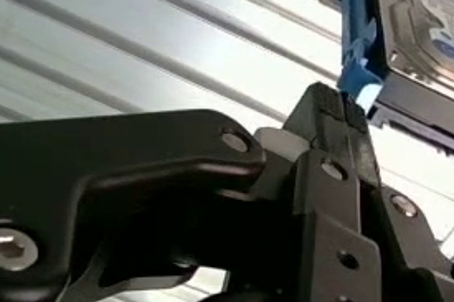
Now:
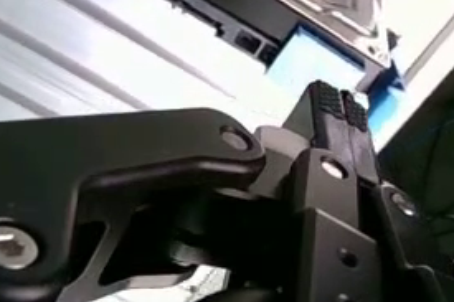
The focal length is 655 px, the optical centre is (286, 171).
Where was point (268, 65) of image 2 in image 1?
out of view
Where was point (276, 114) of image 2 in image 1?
[435, 183]
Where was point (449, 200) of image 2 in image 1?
out of view
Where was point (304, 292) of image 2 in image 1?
on the gripper
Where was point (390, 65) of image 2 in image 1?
out of view
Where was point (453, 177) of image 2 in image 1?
out of view
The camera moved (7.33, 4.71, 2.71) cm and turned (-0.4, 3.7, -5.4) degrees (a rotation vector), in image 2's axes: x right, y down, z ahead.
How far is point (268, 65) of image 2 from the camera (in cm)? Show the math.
In image 1: out of view, so can't triangulate
Depth ≈ 20.9 cm
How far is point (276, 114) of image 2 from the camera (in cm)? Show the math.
In image 1: (435, 183)
Lens distortion: small
Corrected for the turn = (435, 183) rotated by (0.4, -3.7, 5.4) degrees = (390, 190)
Disparity in x = 390 - 276 = 114 px
Pixels from centre = 390 - 286 = 104 px
Depth = (focal length · move right - pixels from centre · move ahead) / disparity = (655 · 7.33 - 104 · 2.71) / 114 = (4801.15 - 281.84) / 114 = 4519.31 / 114 = 39.6 cm
